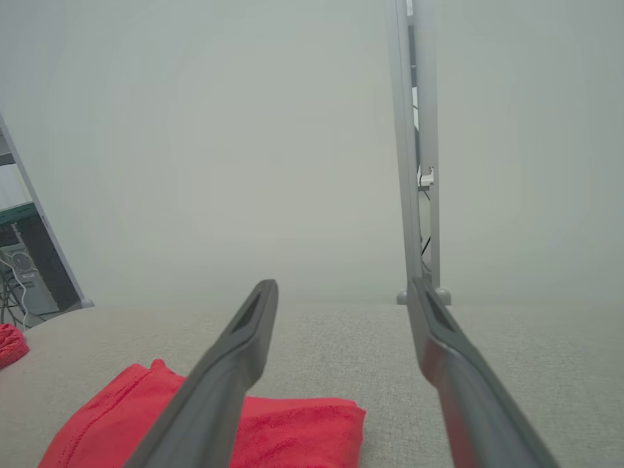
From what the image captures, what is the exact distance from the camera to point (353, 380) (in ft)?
0.94

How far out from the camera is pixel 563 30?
0.47 metres

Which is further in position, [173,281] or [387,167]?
[173,281]

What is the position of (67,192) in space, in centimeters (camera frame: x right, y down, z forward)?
(-64.8, -11.0, 90.0)

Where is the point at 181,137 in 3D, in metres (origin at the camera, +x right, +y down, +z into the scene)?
(-0.286, -0.211, 0.747)

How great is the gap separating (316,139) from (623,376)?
58.2 centimetres

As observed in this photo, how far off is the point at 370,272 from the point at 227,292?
1.264 ft

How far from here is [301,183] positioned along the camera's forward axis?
27.50 inches

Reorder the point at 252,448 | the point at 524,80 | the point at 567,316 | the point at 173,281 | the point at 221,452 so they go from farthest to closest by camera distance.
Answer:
the point at 173,281
the point at 524,80
the point at 567,316
the point at 252,448
the point at 221,452

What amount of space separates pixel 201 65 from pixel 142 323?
0.51 m

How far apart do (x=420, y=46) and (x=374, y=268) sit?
0.43 metres

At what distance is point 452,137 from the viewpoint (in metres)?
0.58

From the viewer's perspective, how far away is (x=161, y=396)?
0.24 metres

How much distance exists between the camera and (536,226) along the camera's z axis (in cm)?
57.3

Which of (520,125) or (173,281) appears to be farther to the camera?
(173,281)

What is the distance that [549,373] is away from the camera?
0.822ft

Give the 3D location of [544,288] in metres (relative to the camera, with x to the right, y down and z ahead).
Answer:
(0.469, 0.108, 0.602)

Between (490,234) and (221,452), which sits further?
(490,234)

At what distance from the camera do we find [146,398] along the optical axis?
0.24 metres

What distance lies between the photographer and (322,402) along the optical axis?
0.694 feet

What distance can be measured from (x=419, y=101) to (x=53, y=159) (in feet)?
2.98

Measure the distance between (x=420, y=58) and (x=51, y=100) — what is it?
845mm

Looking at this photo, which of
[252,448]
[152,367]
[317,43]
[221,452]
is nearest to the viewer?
[221,452]
